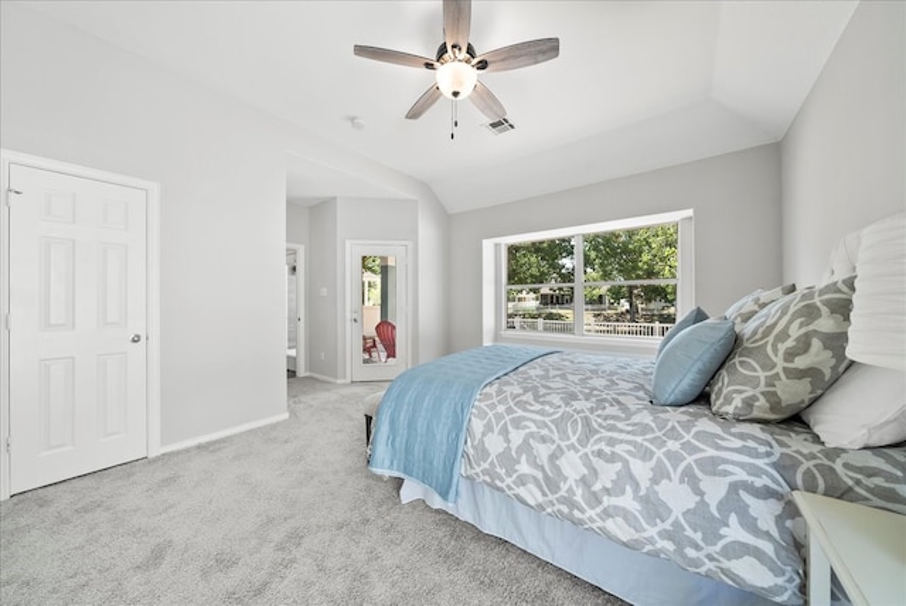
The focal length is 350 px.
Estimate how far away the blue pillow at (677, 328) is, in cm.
195.0
